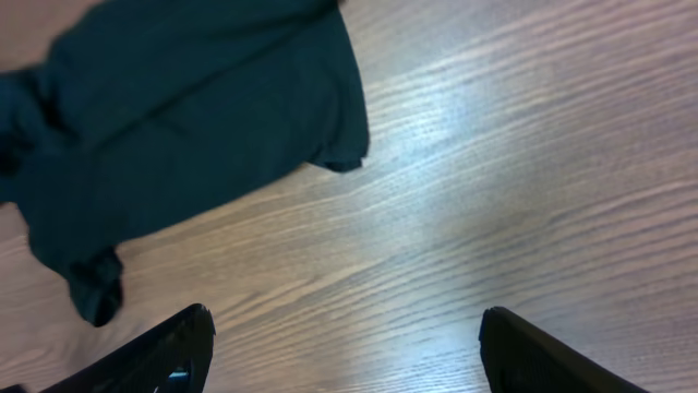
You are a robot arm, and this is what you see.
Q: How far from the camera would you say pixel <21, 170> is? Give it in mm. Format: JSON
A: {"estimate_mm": 461}
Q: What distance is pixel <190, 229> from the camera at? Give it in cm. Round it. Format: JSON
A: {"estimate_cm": 41}
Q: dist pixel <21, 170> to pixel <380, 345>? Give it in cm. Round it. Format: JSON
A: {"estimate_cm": 51}
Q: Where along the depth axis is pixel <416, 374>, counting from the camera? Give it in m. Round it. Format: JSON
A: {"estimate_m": 0.35}
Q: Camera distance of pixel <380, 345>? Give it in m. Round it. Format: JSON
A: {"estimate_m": 0.36}
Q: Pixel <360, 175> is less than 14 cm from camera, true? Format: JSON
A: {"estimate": false}
